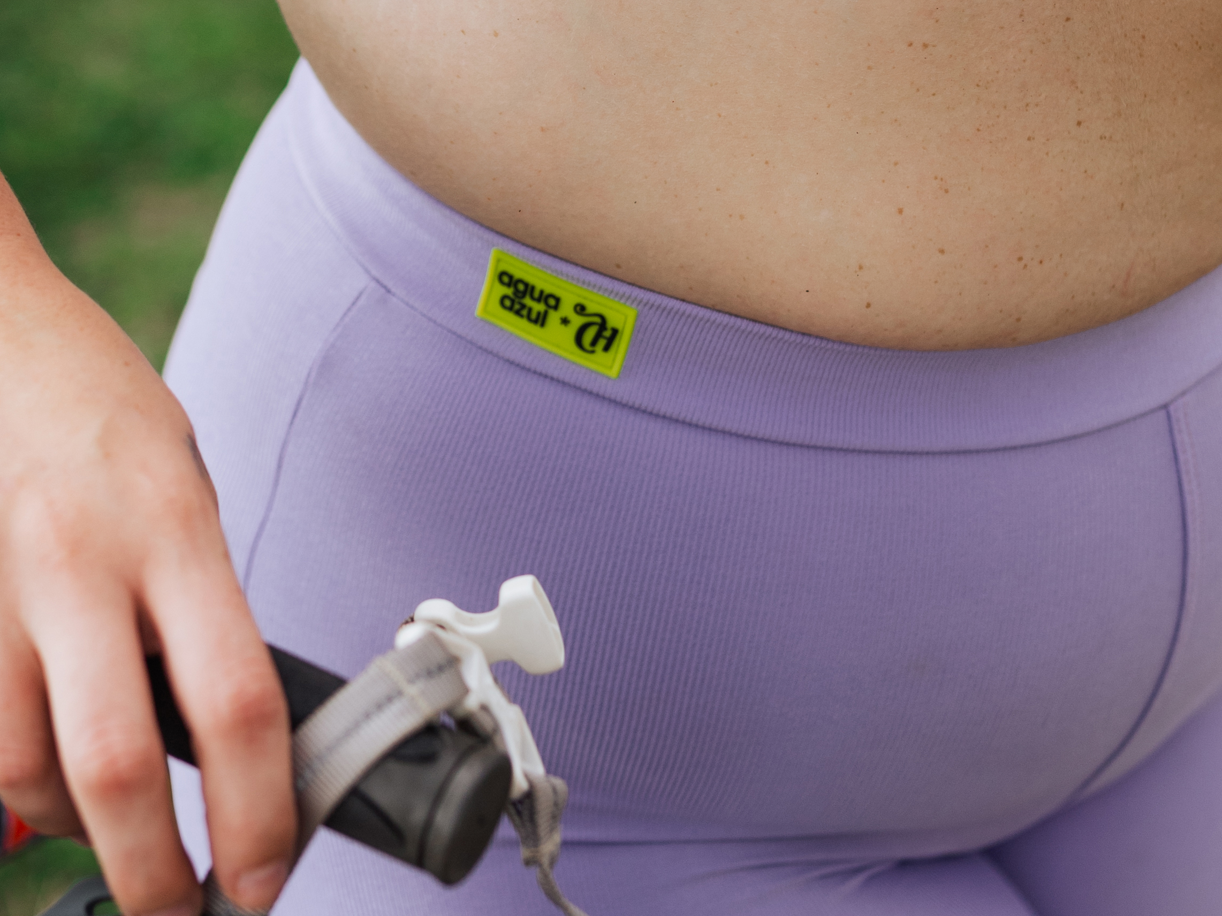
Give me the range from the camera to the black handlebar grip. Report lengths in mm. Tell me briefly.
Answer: The distance between the lens and the black handlebar grip is 872 mm.
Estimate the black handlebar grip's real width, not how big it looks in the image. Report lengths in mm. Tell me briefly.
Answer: Width-wise, the black handlebar grip comes in at 34 mm.
